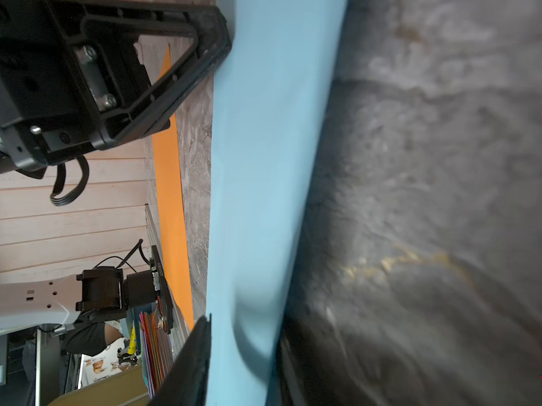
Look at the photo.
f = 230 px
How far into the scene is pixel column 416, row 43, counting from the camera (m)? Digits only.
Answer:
0.048
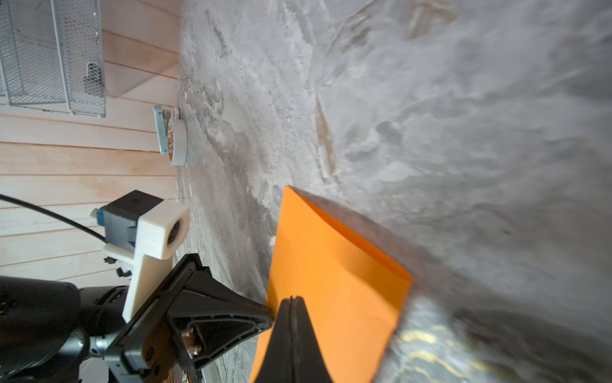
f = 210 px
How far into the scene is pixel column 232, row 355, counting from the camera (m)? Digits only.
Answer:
0.277
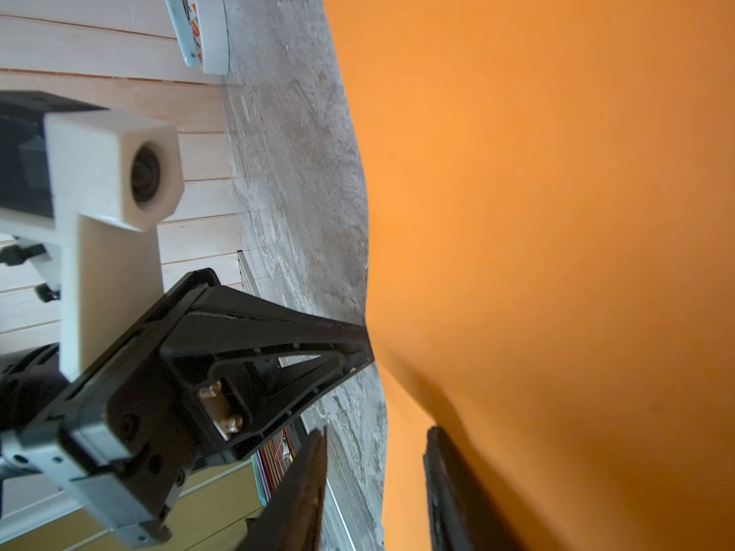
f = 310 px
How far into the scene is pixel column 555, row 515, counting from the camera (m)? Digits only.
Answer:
0.064
